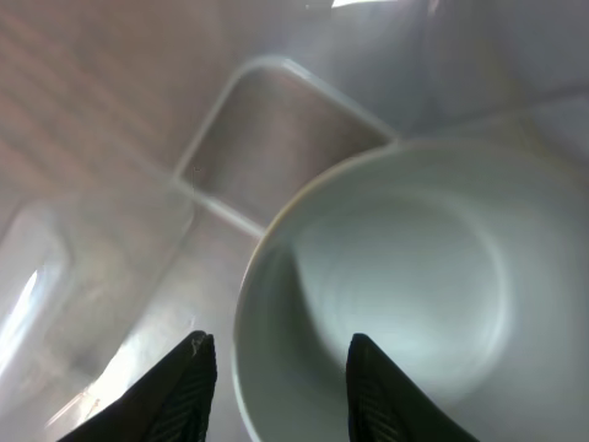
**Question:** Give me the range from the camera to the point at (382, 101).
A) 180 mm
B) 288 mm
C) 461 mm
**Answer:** A)

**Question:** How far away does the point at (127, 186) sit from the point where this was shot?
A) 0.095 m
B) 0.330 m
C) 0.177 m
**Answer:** C)

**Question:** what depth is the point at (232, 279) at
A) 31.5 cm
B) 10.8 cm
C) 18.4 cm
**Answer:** C)

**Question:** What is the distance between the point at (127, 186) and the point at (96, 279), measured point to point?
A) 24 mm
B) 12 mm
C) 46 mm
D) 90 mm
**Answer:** C)

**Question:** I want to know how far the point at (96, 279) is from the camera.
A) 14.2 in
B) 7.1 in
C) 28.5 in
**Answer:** B)

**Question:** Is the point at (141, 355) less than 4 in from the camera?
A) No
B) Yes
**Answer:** A)

